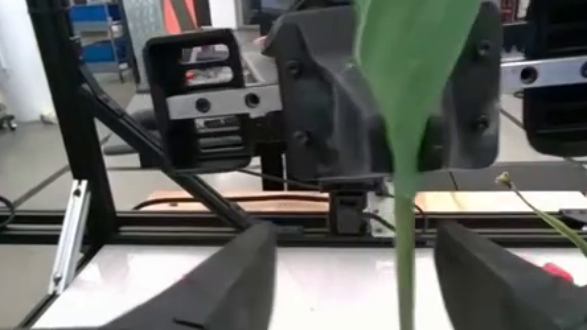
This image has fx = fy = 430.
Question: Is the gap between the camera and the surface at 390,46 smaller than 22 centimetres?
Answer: Yes

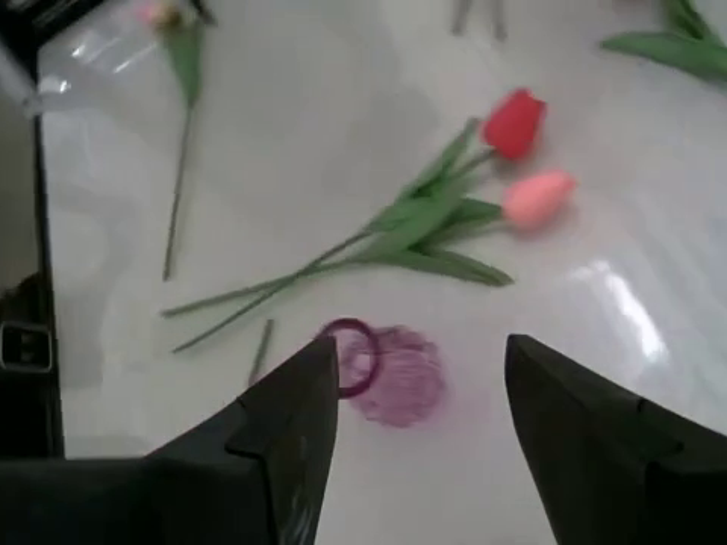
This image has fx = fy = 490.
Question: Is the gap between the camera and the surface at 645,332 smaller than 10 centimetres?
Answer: No

